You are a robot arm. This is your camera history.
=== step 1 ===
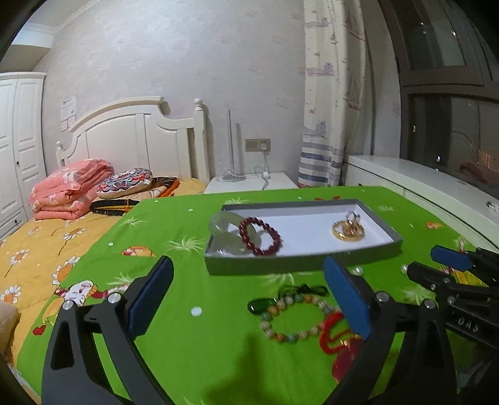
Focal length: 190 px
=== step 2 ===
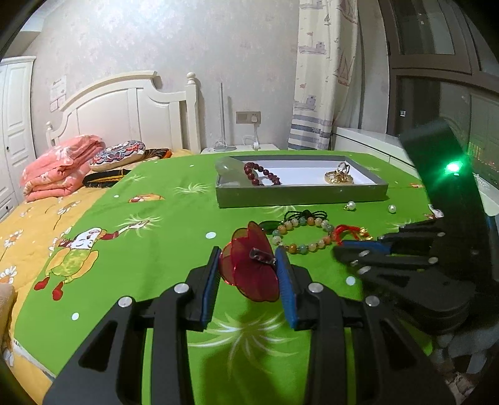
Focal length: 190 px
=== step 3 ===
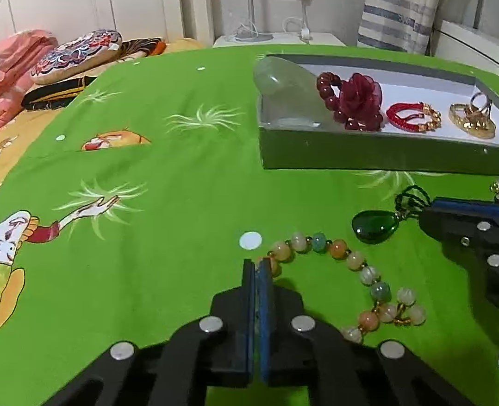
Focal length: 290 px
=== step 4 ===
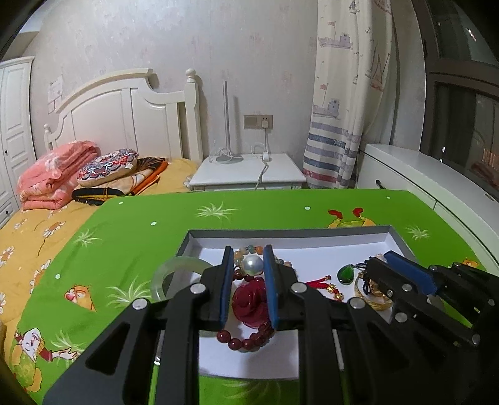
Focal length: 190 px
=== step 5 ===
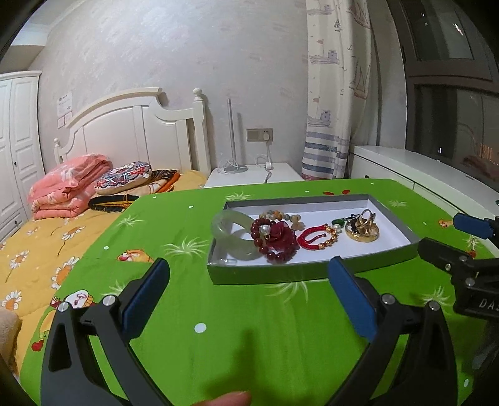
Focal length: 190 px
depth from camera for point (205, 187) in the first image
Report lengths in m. 1.185 m
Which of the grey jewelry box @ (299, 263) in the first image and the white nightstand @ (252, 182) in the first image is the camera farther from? The white nightstand
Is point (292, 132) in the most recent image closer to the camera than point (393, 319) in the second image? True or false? False
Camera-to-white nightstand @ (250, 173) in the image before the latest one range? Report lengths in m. 0.876 m
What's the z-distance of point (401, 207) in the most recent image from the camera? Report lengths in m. 0.338 m
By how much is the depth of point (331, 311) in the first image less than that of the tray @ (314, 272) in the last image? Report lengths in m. 0.036 m
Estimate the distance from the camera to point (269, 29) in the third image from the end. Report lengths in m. 1.088 m
